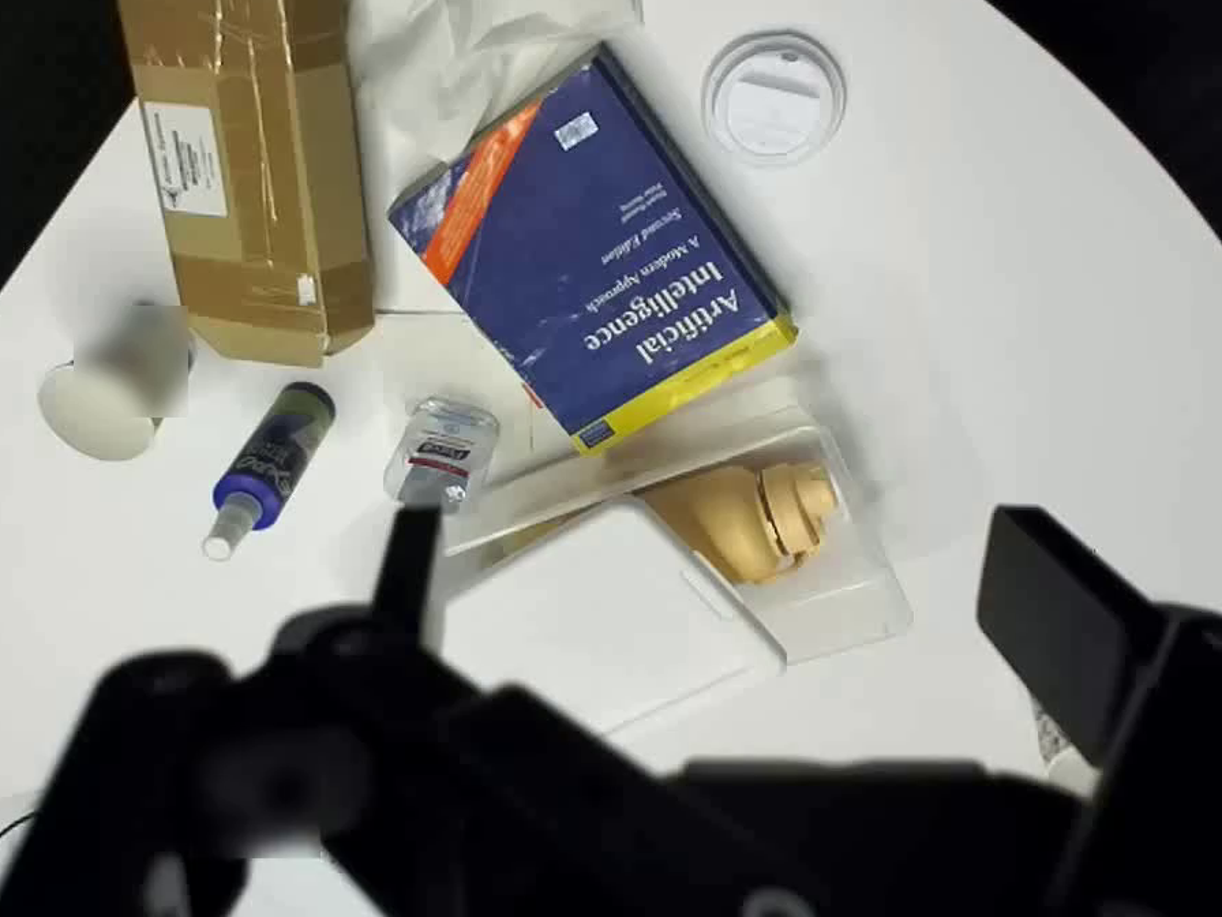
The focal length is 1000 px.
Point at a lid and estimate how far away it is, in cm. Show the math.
Location: (771, 89)
Edge pixels: (704, 98), (843, 98)
Apparent span = 843 − 704 = 139 px
Physical span ≈ 9.0 cm
Distance = focal length × physical span ÷ apparent span = 1000 × 9.0 ÷ 139 = 64.7 cm
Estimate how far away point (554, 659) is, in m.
0.793
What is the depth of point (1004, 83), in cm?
64.3
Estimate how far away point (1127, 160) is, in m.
0.658
